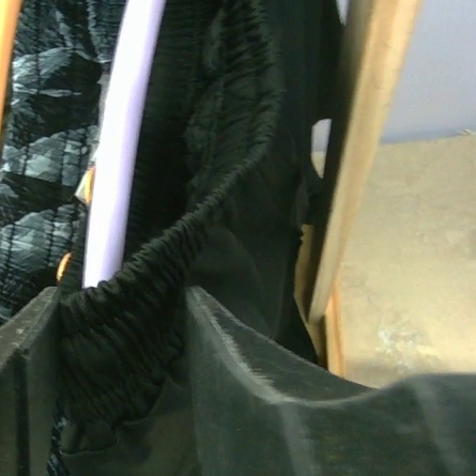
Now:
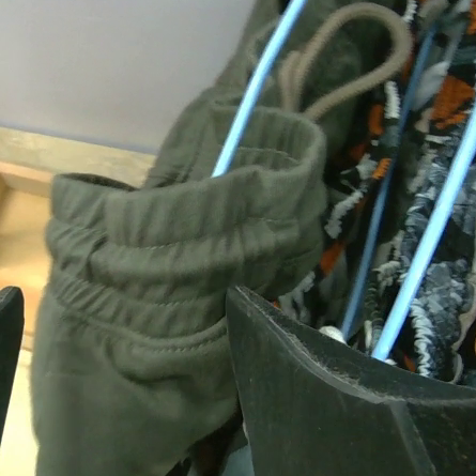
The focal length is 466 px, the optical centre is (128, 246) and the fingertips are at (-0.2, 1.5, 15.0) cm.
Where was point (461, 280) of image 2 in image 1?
[64, 221]
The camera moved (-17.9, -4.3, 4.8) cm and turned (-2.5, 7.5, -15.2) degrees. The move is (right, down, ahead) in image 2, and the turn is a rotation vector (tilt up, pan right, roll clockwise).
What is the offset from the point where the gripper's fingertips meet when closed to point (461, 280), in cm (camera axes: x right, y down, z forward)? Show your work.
Same point in image 1: (64, 221)
Lens distortion: small
With the camera's turn undone = (64, 221) rotated by (2.5, -7.5, 15.2) degrees = (13, 175)
Disparity in x = 13 − 461 = -448 px
Pixels from centre = 13 − 128 = -115 px
Depth = (focal length × move right − pixels from centre × move ahead) ÷ disparity = (466 × (-17.9) − (-115) × 4.8) ÷ (-448) = (-8341.4 − (-552)) ÷ (-448) = -7789.4 ÷ (-448) = 17.4 cm
Right of the camera ≈ 12.6 cm
Down from the camera ≈ 1.3 cm
Offset = (right, down, depth) − fingertips = (12.6, 1.3, 17.4) − (-0.2, 1.5, 15.0) = (12.8, -0.2, 2.4) cm
Between the fingers? no
